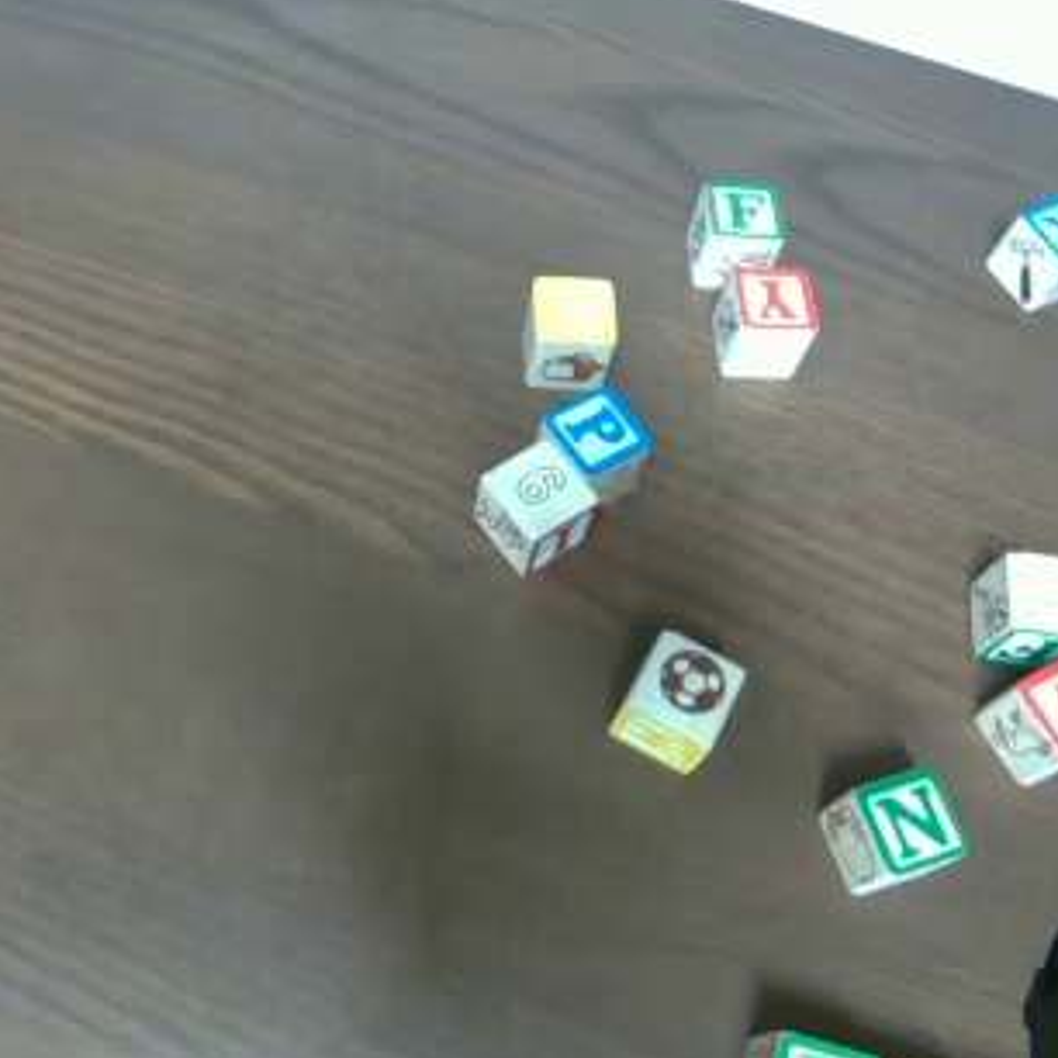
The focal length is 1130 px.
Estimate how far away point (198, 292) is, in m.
0.444
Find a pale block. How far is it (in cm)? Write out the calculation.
Location: (537, 503)
Edge pixels: (490, 535), (581, 478)
Size in pixels = sqrt((581 - 490)^2 + (535 - 478)^2) = 107 px
Physical size ≈ 3.7 cm
Depth = focal length * physical size / size in pixels = 1130 * 3.7 / 107 = 39.1 cm
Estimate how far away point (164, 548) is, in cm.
39.4
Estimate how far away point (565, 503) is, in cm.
38.2
